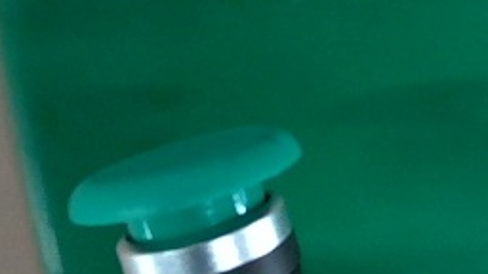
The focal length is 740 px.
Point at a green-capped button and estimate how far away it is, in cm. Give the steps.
Pixel: (174, 191)
Edge pixels: (84, 225), (300, 153)
Size in the image = sqrt((300 - 84)**2 + (225 - 153)**2) = 228 px
Physical size ~ 3.7 cm
Depth = focal length * physical size / size in the image = 740 * 3.7 / 228 = 12.0 cm
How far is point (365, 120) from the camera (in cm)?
19.0
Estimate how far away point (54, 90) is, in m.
0.186
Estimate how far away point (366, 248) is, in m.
0.205
